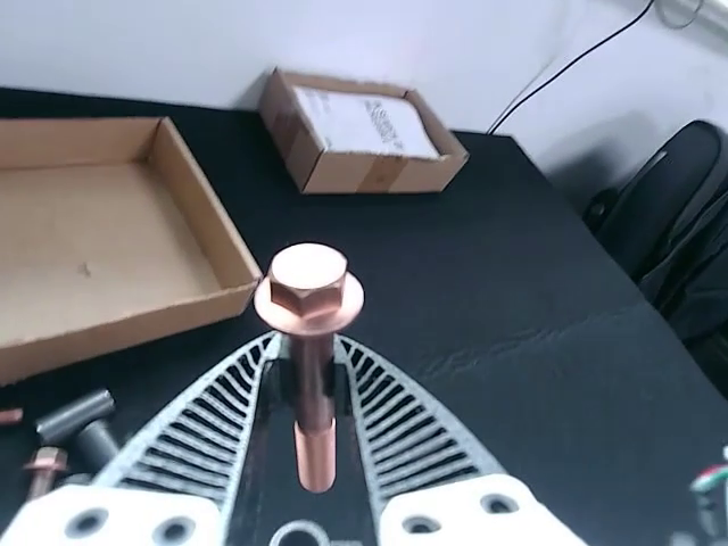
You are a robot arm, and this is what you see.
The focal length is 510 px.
Query: How far off is the spot at (708, 192) from whoever took this picture (m)?
Result: Approximately 0.839 m
Query: Give an estimate of the distance between the spot at (164, 520) and the spot at (646, 181). [m]
Result: Approximately 0.994 m
Query: How far does the spot at (184, 110) lie from the point of view of this shot (m)?
Result: Approximately 0.484 m
